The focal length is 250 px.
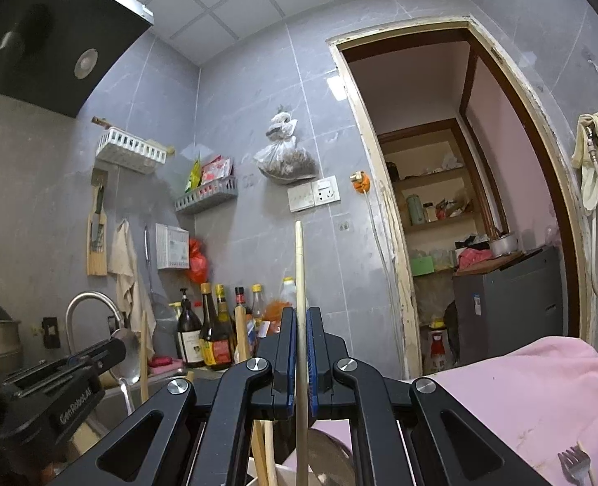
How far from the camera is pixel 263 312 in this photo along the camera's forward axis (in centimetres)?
81.5

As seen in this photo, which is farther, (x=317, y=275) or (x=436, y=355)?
(x=436, y=355)

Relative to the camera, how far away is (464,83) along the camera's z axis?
49.68 inches

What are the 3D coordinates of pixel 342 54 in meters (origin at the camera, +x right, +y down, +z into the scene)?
(0.205, -0.875, 0.927)

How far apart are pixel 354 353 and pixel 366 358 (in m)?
0.043

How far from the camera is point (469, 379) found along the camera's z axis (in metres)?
0.306

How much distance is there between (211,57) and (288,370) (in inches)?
66.47

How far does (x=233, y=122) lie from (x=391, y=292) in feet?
3.074

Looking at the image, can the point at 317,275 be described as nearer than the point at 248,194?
Yes

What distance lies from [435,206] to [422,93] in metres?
0.991

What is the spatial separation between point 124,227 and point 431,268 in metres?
1.847

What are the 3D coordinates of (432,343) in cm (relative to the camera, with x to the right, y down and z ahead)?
(88.6, 66.0, 141.3)

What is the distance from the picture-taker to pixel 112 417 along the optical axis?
0.368 metres

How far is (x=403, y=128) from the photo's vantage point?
190.4cm

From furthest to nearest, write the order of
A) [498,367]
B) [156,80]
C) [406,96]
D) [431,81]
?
[406,96], [431,81], [156,80], [498,367]

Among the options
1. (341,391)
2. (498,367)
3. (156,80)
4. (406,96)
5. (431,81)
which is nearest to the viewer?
(341,391)

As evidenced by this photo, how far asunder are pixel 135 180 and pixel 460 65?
2.045m

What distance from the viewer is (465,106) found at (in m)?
1.439

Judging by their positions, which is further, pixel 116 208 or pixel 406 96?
pixel 406 96

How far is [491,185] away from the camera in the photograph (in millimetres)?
1471

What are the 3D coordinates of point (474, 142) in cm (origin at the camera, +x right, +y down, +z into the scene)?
(138.5, -80.2, 153.7)

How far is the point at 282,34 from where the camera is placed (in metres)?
0.987

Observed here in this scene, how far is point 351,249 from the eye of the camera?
76.3 centimetres
